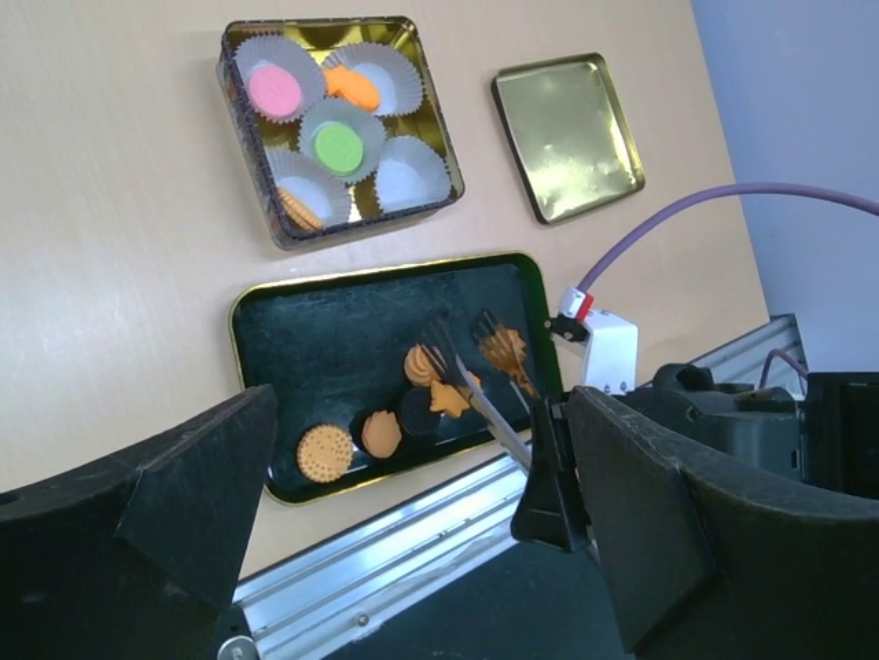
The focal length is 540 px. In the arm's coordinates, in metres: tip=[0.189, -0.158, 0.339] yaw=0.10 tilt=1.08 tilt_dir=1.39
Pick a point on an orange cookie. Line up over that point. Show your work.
Orange cookie: at (324, 454)
Where the gripper would land: (251, 403)
Offset right in the image ≈ 0.060 m
Offset up in the image ≈ -0.043 m
Image right, in the arm's axes = (cos(yaw), sin(yaw)) = (cos(0.10), sin(0.10)) = (0.995, 0.100)
Image up, in the arm's axes = (-sin(yaw), cos(yaw)) = (-0.100, 0.995)
Move = offset right · image right + offset up · image up = 0.060 · (0.995, 0.100) + (-0.043) · (-0.100, 0.995) = (0.064, -0.037) m
Target = tip + move = (0.189, -0.158) + (0.064, -0.037) = (0.253, -0.195) m
Length of the move = √(0.064² + (-0.037)²) = 0.074 m
Already lined up (within 0.02 m)? 0.074 ≥ 0.02, so no
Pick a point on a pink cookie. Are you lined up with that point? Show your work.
Pink cookie: at (272, 88)
Where the gripper would land: (251, 403)
Offset right in the image ≈ 0.002 m
Offset up in the image ≈ 0.262 m
Image right, in the arm's axes = (cos(yaw), sin(yaw)) = (cos(0.10), sin(0.10)) = (0.995, 0.100)
Image up, in the arm's axes = (-sin(yaw), cos(yaw)) = (-0.100, 0.995)
Move = offset right · image right + offset up · image up = 0.002 · (0.995, 0.100) + 0.262 · (-0.100, 0.995) = (-0.024, 0.261) m
Target = tip + move = (0.189, -0.158) + (-0.024, 0.261) = (0.165, 0.103) m
Length of the move = √((-0.024)² + 0.261²) = 0.262 m
Lined up (within 0.02 m)? 0.262 ≥ 0.02, so no
